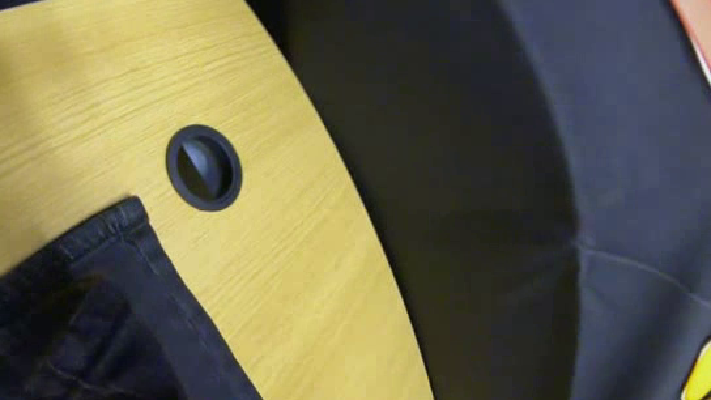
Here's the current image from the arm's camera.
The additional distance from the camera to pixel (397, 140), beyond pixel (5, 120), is 209 millimetres.
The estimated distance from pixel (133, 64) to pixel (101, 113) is 48 millimetres.
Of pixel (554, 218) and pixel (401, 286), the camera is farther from pixel (401, 286).
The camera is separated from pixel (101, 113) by 182 millimetres.
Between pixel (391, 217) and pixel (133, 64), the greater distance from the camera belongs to pixel (391, 217).
